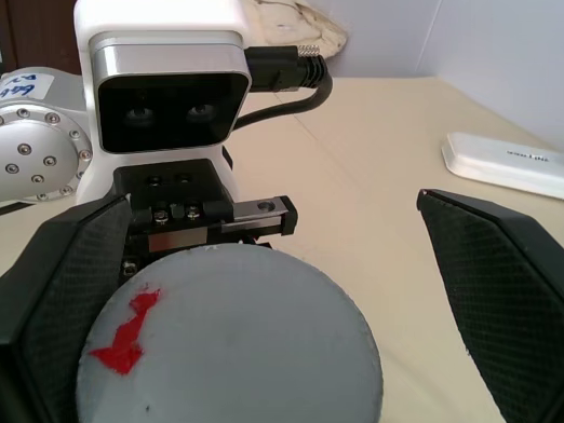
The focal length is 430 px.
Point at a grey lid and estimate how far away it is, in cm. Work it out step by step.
Position in the image: (256, 344)
Edges: (88, 339), (373, 339)
Apparent span = 373 - 88 = 285 px
True span ≈ 4.8 cm
Depth = focal length · true span / apparent span = 430 · 4.8 / 285 = 7.2 cm
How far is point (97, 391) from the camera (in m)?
0.065
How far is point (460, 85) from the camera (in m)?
0.802
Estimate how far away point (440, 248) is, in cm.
9.5
